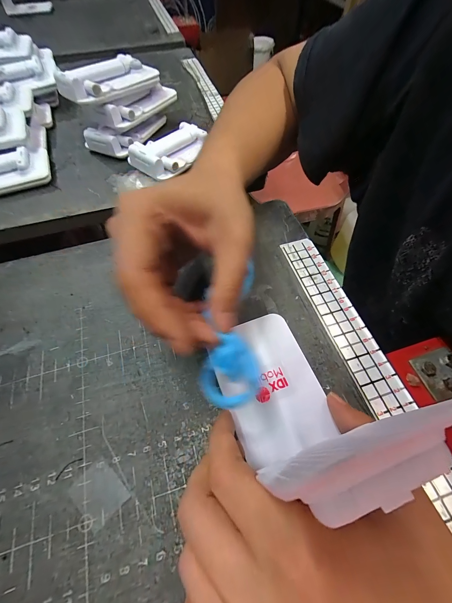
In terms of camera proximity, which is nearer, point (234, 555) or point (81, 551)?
point (234, 555)

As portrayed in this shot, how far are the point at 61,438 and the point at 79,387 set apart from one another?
3.4 centimetres

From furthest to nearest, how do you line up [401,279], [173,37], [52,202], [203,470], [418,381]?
1. [173,37]
2. [52,202]
3. [401,279]
4. [418,381]
5. [203,470]

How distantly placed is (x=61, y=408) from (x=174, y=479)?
95 millimetres

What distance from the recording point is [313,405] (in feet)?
0.547

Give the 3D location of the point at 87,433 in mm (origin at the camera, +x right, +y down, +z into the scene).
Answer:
(-95, 90, 171)

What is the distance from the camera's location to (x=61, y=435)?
0.170m

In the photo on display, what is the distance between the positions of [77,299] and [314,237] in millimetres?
1275

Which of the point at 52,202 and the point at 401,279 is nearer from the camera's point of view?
the point at 401,279

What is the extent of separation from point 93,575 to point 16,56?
2.003 feet

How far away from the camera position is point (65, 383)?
0.187 metres

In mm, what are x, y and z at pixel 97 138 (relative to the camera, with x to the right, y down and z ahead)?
(-161, -203, 311)

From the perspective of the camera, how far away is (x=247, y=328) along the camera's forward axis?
0.650ft

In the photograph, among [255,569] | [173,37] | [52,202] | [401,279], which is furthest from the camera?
[173,37]

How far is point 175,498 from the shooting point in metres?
0.152

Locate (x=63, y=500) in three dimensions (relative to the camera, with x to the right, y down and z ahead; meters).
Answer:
(-0.100, 0.122, 0.153)

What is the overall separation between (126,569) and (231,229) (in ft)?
0.662

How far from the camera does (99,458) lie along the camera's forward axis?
164mm

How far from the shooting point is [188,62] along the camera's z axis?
0.478m

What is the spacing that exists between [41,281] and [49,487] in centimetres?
16.7

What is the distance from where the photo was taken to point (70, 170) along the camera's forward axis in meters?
0.321

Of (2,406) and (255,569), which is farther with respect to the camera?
(2,406)

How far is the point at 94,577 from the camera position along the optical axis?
0.445 feet
